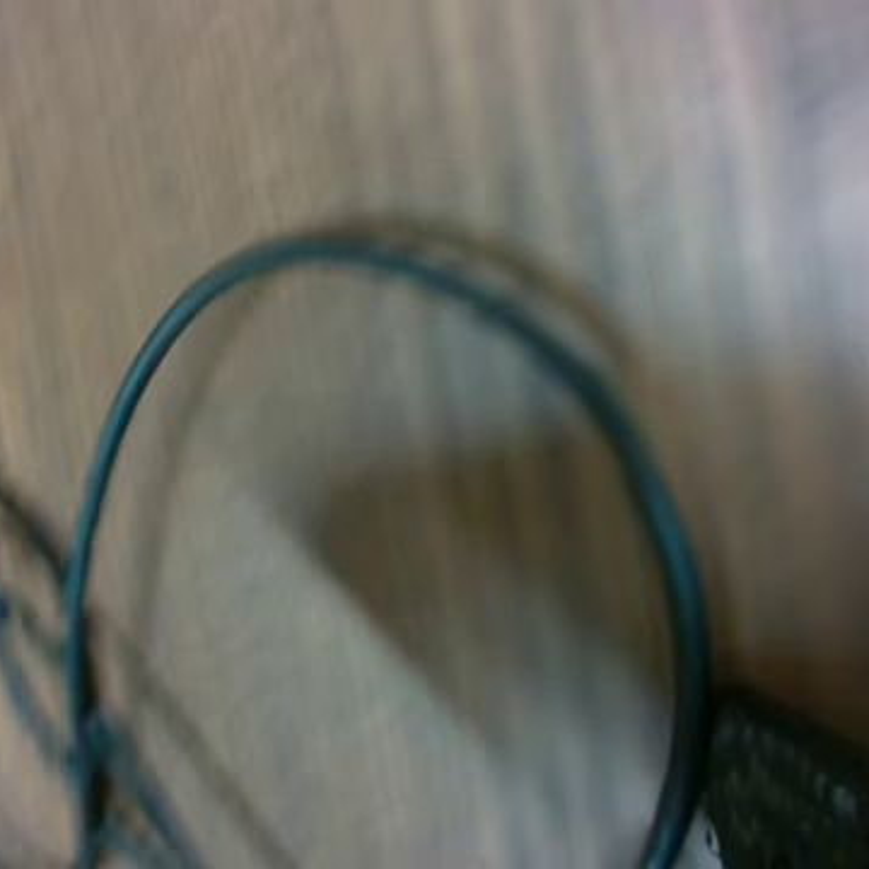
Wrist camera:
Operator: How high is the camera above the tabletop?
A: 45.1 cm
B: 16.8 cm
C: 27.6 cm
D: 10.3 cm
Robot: D
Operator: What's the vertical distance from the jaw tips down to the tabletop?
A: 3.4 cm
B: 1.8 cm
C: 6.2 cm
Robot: A
